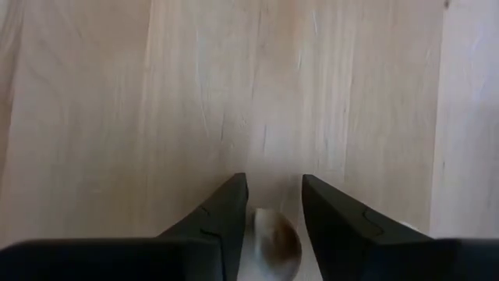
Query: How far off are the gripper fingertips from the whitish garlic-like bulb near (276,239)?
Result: 2.3cm
